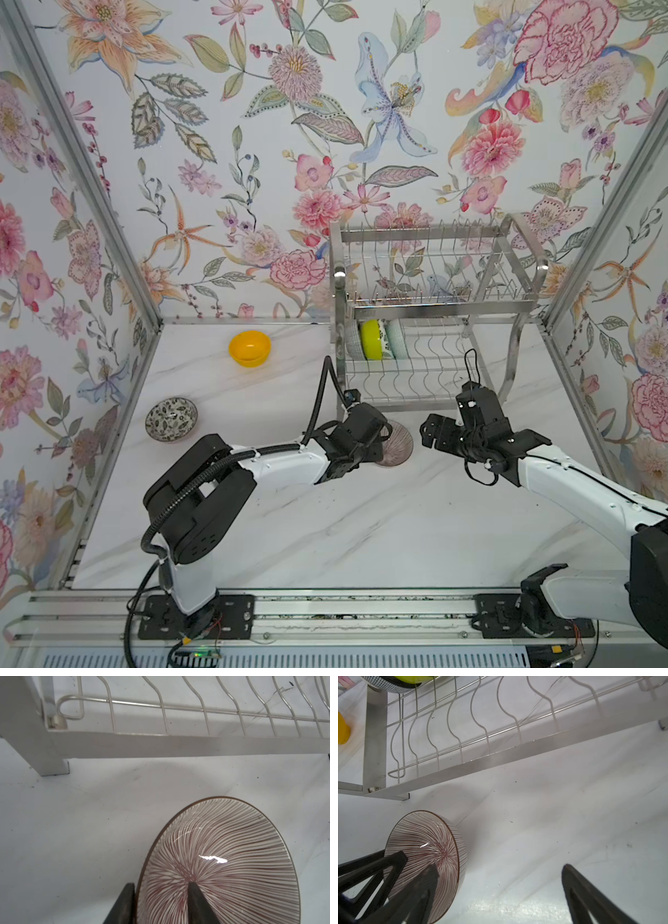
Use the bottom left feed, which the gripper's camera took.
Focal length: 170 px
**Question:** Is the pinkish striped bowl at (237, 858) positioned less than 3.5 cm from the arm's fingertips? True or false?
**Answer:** False

